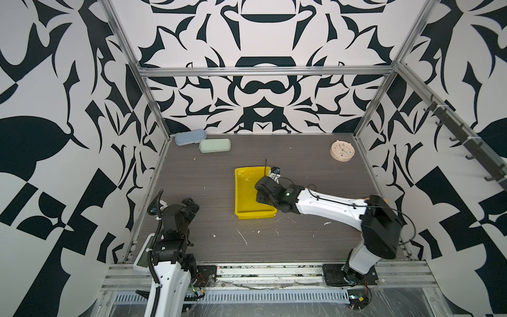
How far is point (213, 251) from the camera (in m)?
0.810
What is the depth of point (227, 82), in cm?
101.2
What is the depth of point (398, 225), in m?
0.485
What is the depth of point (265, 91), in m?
1.064
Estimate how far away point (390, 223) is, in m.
0.484
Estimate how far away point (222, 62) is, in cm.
93.7
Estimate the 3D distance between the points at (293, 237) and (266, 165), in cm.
32.8
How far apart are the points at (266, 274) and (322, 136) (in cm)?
85.9
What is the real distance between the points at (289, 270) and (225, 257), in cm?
25.6
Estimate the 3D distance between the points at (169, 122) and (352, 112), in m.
1.082
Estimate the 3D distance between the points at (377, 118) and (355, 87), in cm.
21.9
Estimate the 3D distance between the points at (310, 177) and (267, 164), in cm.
27.1
